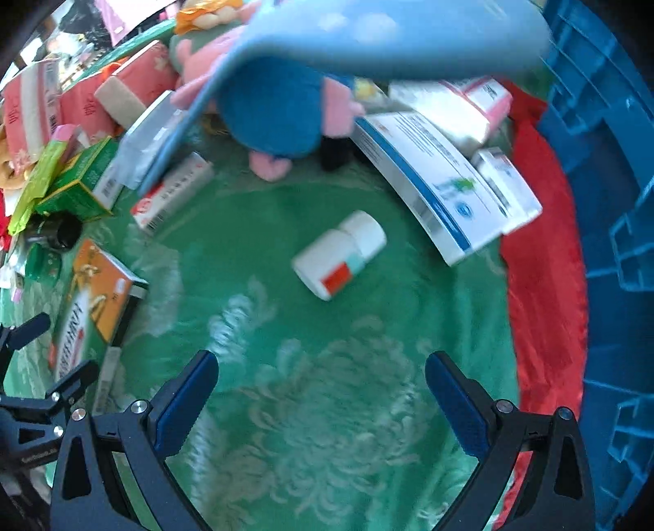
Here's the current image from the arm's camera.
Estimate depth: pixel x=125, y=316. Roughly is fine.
12 centimetres
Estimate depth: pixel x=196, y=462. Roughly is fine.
11 centimetres
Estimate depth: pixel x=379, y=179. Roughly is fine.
19 centimetres
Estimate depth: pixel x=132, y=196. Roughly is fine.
15 centimetres
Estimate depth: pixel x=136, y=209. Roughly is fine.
15 centimetres
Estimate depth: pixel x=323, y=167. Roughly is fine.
19 centimetres
